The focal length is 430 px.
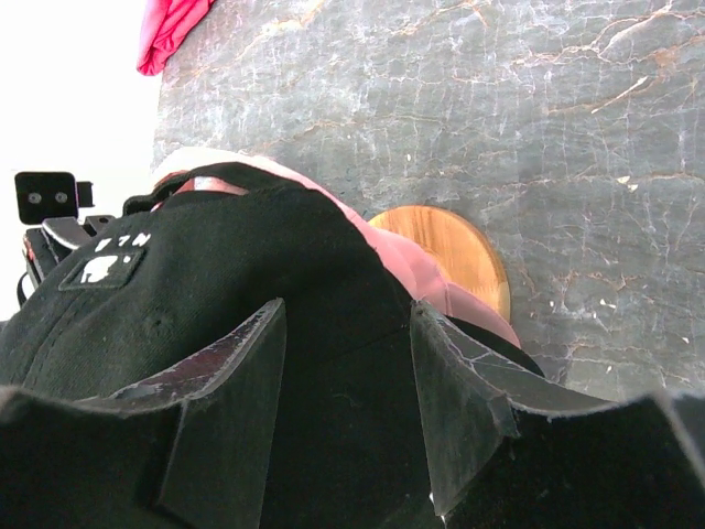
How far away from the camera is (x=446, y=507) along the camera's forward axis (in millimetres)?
94

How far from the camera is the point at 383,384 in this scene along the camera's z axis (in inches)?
6.21

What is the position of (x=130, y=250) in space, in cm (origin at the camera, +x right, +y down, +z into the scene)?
(-8.5, -0.6, 16.4)

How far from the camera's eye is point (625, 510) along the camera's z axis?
0.040m

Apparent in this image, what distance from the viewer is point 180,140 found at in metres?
0.606

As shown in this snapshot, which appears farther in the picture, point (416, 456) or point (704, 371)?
point (704, 371)

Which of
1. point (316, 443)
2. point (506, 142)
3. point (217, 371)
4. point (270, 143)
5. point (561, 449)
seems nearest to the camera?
point (561, 449)

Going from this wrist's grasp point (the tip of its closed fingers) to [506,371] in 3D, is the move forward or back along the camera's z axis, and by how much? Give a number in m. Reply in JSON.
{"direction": "back", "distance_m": 0.063}

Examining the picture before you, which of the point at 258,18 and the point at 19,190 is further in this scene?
the point at 258,18

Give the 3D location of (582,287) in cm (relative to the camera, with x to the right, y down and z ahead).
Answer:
(15.4, 1.4, 28.5)

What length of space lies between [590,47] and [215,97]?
0.433 m

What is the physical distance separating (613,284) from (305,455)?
0.232 m

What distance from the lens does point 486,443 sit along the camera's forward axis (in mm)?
67

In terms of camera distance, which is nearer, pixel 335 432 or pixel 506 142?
pixel 335 432

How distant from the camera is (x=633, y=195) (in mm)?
266

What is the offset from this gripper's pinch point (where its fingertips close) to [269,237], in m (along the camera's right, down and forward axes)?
(-0.028, -0.027, 0.005)

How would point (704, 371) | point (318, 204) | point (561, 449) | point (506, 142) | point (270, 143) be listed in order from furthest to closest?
point (270, 143) > point (506, 142) > point (704, 371) > point (318, 204) > point (561, 449)

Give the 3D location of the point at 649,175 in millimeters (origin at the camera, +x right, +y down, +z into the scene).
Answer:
(182, -55, 260)

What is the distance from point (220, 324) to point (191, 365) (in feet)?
0.161

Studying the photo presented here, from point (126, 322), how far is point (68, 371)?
0.023 metres

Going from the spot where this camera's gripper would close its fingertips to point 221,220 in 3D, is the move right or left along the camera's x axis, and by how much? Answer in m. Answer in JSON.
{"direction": "left", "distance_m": 0.046}

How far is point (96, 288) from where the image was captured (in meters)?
0.158

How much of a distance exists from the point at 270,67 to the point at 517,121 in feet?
0.965

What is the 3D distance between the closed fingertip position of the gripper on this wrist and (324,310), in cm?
1.2

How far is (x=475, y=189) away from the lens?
1.088 ft

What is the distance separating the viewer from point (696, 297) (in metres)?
0.247

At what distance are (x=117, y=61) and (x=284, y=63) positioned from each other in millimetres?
358
